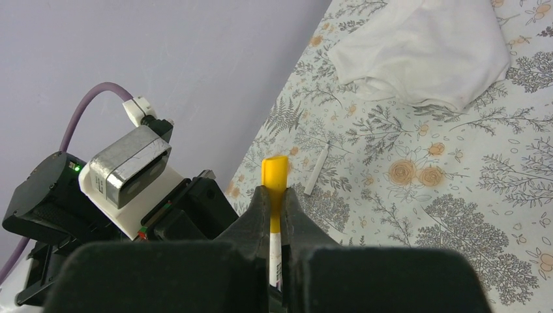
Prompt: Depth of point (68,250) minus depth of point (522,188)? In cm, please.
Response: -6.8

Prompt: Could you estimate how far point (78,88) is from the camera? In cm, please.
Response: 52.0

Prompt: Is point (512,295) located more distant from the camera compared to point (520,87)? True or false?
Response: false

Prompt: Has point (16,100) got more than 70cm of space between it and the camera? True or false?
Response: false

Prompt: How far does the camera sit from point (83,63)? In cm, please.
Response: 50.9

